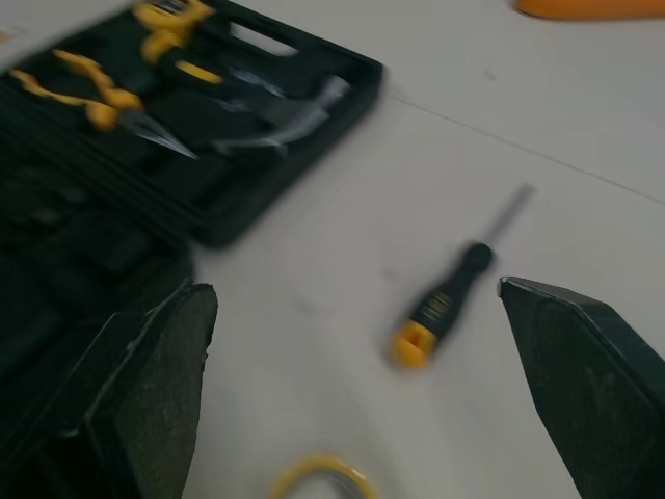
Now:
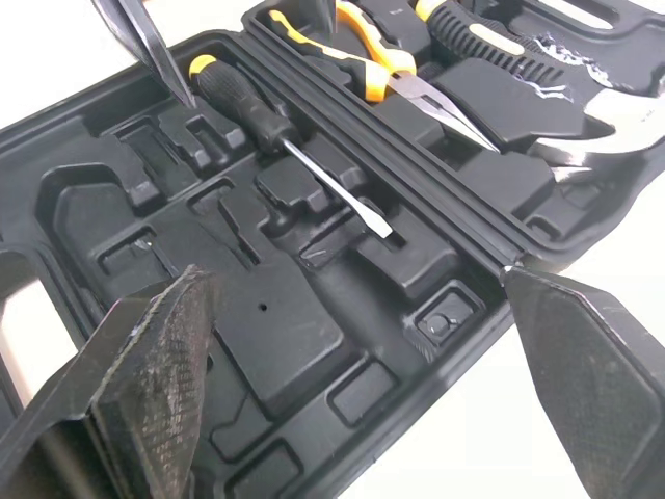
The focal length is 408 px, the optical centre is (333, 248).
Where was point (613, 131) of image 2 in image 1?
[274, 129]
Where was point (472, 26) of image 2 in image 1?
[181, 65]
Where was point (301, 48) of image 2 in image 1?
[41, 99]
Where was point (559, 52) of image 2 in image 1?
[246, 75]
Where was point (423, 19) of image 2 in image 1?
[148, 63]
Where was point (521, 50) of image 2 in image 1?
[216, 78]
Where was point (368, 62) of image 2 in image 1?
[96, 105]
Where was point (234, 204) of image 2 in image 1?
out of view
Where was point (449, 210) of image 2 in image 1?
[143, 205]
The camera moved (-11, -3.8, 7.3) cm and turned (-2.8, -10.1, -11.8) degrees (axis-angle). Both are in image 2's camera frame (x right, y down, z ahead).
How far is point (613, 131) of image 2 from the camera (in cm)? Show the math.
Same point in image 1: (274, 129)
Lens distortion: small
With the camera's turn undone = (274, 129) rotated by (2.8, 10.1, 11.8) degrees = (373, 105)
Shift in x = 373 - 613 = -240 px
Pixels from centre = 373 - 333 = 40 px
Depth = (focal length * move right - pixels from centre * move ahead) / shift = (408 * (-11) - 40 * 7.3) / (-240) = (-4488 - 292) / (-240) = -4780 / (-240) = 19.9 cm
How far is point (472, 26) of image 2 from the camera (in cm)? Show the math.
Same point in image 1: (181, 65)
Lens distortion: small
With the camera's turn undone = (181, 65) rotated by (2.8, 10.1, 11.8) degrees = (297, 29)
Shift in x = 297 - 472 = -175 px
Pixels from centre = 297 - 333 = -36 px
Depth = (focal length * move right - pixels from centre * move ahead) / shift = (408 * (-11) - (-36) * 7.3) / (-175) = (-4488 - (-262.8)) / (-175) = -4225.2 / (-175) = 24.1 cm
